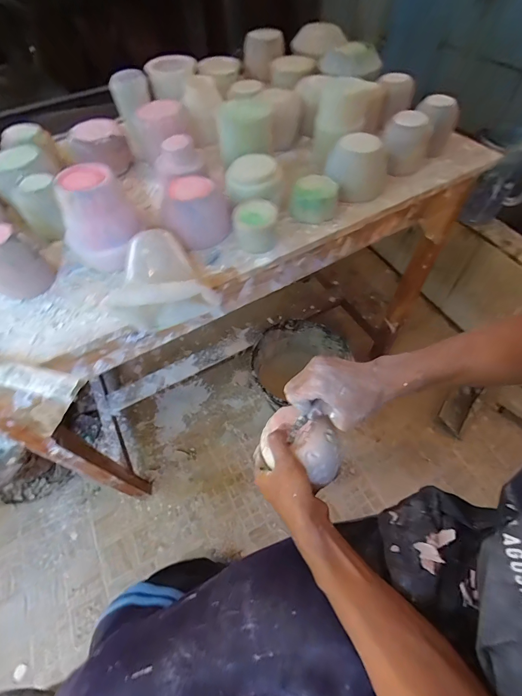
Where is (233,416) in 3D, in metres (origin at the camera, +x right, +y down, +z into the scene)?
(-0.095, 0.237, 1.148)

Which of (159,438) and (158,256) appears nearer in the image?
(158,256)

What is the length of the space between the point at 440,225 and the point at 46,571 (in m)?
1.339

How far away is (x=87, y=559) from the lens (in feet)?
3.060

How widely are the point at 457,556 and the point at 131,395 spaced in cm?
93.1

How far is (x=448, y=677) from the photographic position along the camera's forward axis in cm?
27.3

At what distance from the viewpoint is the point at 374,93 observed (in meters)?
0.611

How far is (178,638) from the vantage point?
0.992ft

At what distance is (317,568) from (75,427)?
1077 millimetres

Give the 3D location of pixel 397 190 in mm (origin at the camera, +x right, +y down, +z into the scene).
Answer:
(241, -280, 583)

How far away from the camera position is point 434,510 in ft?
1.343

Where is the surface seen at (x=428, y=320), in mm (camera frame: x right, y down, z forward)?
(655, -109, 1289)

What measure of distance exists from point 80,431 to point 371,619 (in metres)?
1.115

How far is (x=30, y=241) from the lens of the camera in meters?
0.442

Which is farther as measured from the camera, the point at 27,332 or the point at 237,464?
the point at 237,464

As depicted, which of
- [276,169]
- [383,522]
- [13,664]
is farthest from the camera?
[13,664]

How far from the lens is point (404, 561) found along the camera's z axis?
36.0cm

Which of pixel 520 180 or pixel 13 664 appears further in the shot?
pixel 520 180

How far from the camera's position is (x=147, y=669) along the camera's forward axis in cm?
28.5

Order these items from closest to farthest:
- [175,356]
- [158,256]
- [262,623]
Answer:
[262,623], [158,256], [175,356]

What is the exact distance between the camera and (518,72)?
118.6 cm

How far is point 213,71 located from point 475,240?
36.19 inches

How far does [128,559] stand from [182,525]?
0.535ft
